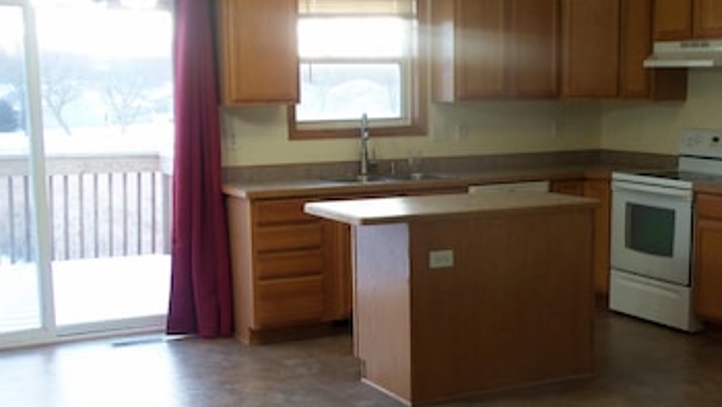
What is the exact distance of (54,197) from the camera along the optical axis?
7.21 metres

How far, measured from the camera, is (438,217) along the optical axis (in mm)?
5133

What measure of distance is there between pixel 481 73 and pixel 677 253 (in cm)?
182

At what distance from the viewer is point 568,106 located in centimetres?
810

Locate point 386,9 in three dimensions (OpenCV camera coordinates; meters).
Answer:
(0.18, -1.28, 7.42)

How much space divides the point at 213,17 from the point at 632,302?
3116 millimetres

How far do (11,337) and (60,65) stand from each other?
63.5 inches

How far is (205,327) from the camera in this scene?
6.76 meters

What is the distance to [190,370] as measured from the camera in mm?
5987

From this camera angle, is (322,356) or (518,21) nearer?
(322,356)

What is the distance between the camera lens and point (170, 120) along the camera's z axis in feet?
23.0

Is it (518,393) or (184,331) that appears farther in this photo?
(184,331)

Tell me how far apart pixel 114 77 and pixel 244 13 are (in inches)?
36.3

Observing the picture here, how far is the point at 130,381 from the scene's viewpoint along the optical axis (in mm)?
5784

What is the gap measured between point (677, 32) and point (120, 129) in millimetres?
3536

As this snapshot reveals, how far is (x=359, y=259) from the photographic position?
220 inches

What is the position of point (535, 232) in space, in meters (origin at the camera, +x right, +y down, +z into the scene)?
(0.86, 0.14, 5.44)

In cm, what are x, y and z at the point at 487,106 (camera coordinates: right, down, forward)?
(89, -68, 782)

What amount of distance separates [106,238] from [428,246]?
2971 mm

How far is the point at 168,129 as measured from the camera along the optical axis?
7.06 metres
